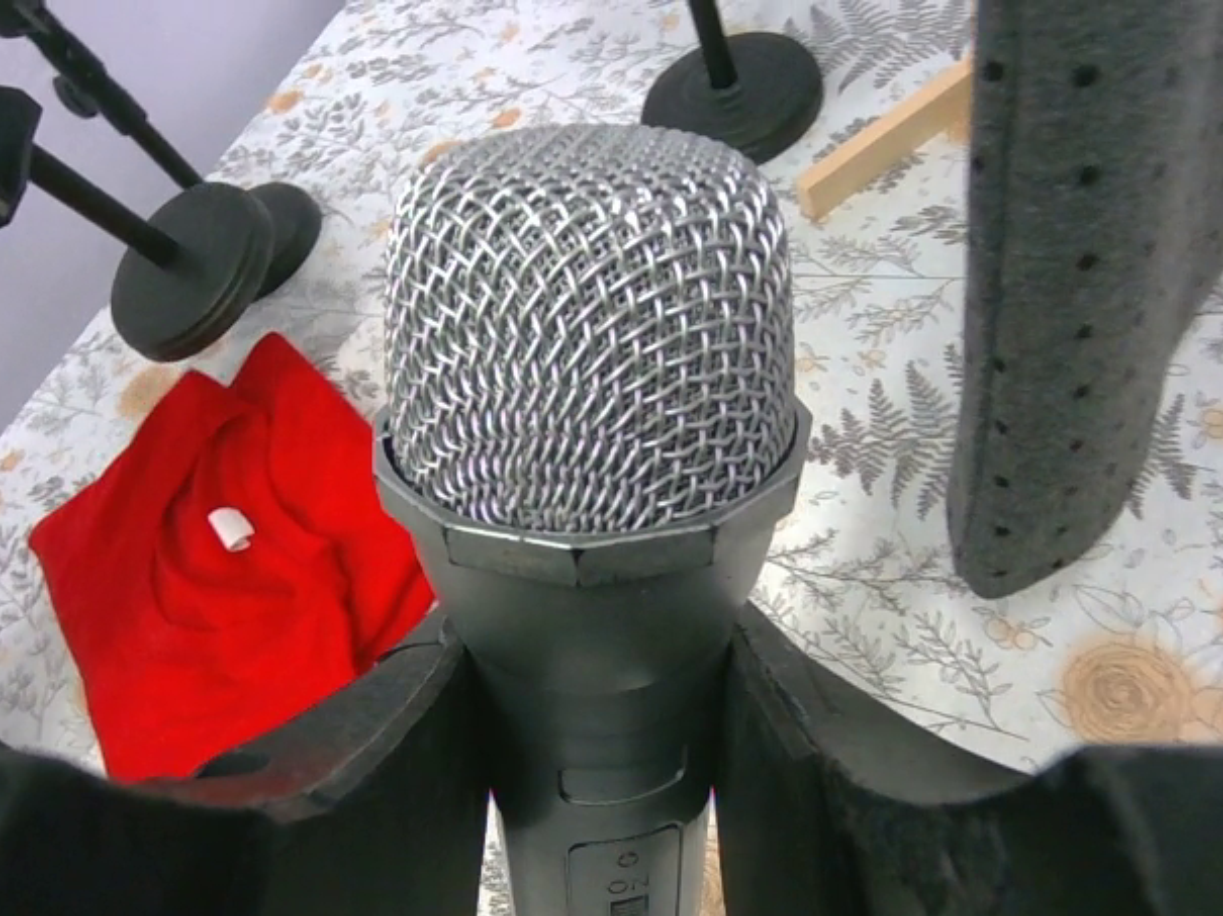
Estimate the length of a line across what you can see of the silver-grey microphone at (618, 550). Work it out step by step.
True size ≈ 3.8 cm
Edge pixels: (414, 536), (763, 560)
Apparent size = sqrt((763 - 414)^2 + (560 - 536)^2) = 350 px
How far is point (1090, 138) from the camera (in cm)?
16.4
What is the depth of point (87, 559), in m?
0.50
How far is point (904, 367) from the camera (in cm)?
41.0
